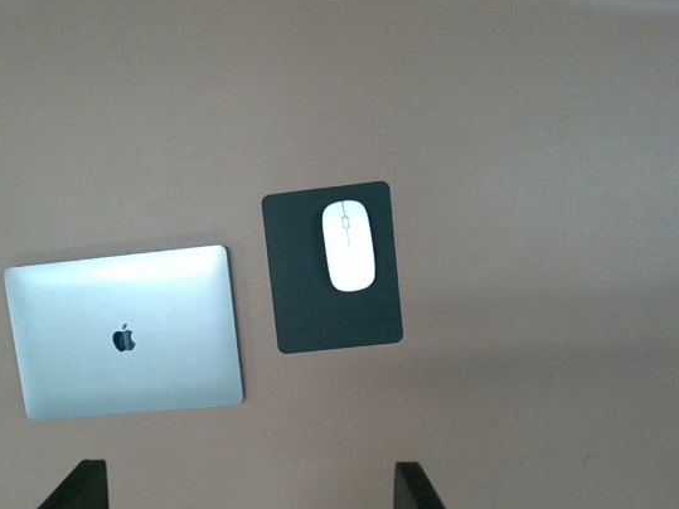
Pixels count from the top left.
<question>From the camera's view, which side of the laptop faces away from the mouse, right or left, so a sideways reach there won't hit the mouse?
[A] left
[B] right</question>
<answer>A</answer>
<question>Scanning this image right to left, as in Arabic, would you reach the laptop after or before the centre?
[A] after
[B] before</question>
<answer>A</answer>
